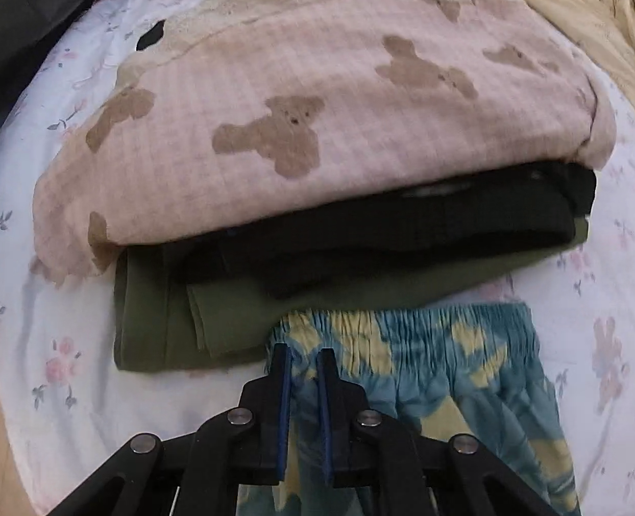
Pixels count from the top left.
<question>Camera distance of the olive garment at (161, 321), in mm? Roughly is fine. Format: JSON</question>
<answer>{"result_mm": 109}</answer>
<question>Does the surface at (208, 156) fall at a range of less than 36 millimetres from the camera? Format: JSON</question>
<answer>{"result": false}</answer>
<question>I'd like the distance from the camera to the white floral bedsheet at (59, 347). Report lengths in mm. Roughly is fine. Format: JSON</question>
<answer>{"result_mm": 115}</answer>
<question>Is the surface at (266, 162) or the pants at (446, 387) the nearer one? Format: JSON</question>
<answer>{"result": "surface at (266, 162)"}</answer>
